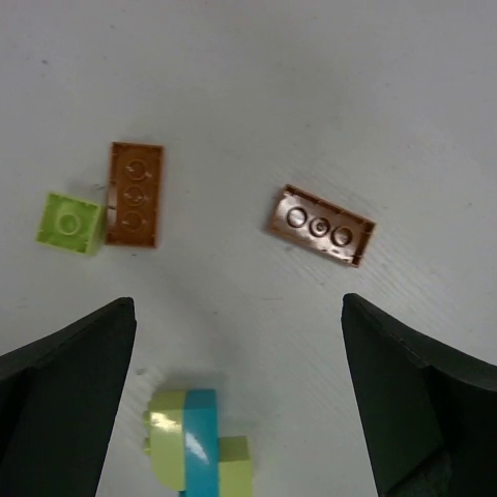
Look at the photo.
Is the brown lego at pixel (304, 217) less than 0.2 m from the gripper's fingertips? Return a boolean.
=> true
